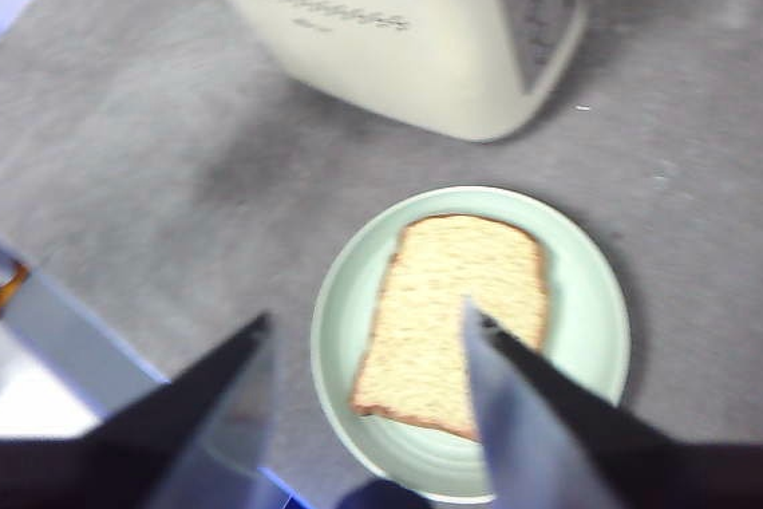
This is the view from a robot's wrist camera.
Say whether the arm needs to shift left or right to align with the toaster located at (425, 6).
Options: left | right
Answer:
right
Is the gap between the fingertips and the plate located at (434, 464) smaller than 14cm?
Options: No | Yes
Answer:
No
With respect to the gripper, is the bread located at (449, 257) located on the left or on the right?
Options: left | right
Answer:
right
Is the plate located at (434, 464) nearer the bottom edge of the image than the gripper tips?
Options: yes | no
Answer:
yes
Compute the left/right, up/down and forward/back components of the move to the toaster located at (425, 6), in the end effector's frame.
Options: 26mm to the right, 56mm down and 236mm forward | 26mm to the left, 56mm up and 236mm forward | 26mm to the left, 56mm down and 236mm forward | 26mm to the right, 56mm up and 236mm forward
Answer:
26mm to the right, 56mm up and 236mm forward
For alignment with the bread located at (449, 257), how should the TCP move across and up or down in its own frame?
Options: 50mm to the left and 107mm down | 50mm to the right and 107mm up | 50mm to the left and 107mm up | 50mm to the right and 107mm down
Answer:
50mm to the right and 107mm down
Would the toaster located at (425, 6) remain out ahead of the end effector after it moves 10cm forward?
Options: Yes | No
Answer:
Yes
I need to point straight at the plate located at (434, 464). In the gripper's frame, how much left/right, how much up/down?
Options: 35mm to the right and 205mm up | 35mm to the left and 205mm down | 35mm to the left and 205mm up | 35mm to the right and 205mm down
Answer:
35mm to the right and 205mm down
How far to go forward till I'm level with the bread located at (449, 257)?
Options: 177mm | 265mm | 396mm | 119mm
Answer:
265mm
